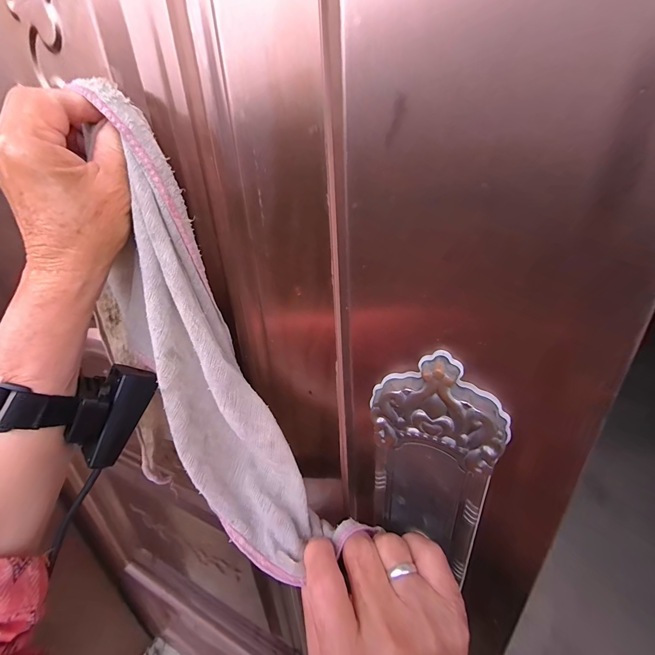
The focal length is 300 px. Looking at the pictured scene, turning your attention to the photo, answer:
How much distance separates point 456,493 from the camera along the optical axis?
7.11 inches

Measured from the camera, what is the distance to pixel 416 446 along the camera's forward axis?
0.596 feet

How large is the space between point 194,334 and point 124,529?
0.781 metres

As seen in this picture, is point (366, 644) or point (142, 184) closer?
point (366, 644)

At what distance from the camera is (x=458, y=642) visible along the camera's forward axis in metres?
0.150

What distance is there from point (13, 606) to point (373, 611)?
213 millimetres

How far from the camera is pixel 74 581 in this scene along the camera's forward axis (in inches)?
39.27

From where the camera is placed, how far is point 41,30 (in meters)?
0.205

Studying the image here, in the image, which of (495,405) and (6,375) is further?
(6,375)

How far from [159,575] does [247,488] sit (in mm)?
867

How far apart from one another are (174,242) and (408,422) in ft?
0.637

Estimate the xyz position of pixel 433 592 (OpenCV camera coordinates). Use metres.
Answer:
(0.056, 0.140, 0.160)

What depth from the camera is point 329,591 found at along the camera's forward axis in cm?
15.6

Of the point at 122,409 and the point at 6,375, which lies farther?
the point at 122,409

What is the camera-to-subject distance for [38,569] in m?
0.199

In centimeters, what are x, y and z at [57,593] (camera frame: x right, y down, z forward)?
(-85.0, 83.7, 95.3)

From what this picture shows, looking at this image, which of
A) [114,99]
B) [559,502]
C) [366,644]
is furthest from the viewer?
[114,99]

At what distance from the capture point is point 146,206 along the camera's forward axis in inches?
7.72

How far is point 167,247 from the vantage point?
0.650 ft

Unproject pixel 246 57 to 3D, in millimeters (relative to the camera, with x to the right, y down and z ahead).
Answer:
(-69, -230, 258)

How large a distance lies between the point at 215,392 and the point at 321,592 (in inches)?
5.20

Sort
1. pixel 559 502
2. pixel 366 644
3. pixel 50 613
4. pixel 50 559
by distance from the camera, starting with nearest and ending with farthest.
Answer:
1. pixel 366 644
2. pixel 559 502
3. pixel 50 559
4. pixel 50 613

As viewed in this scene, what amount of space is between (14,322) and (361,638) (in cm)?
25.5
